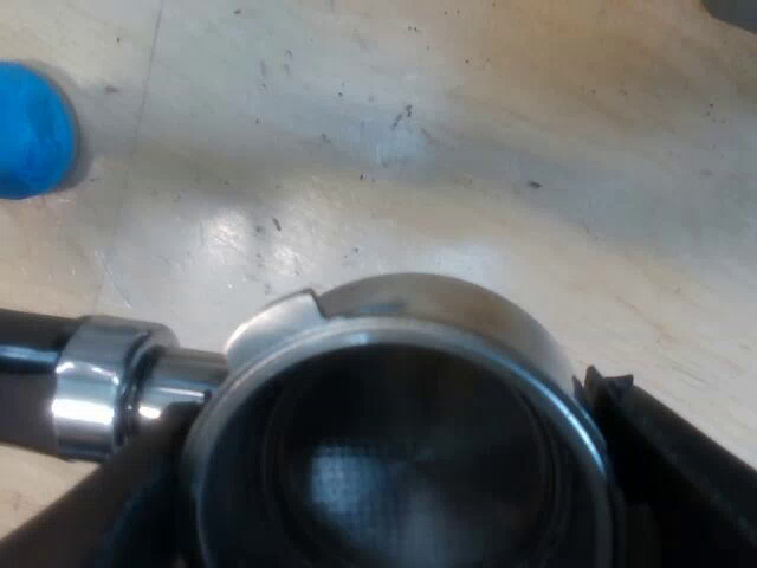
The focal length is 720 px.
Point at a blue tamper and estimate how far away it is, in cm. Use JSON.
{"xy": [30, 130], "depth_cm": 25.6}
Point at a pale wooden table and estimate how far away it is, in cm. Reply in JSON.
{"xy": [473, 142], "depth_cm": 25.9}
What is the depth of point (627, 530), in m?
0.098
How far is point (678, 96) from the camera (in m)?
0.247
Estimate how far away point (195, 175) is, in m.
0.274
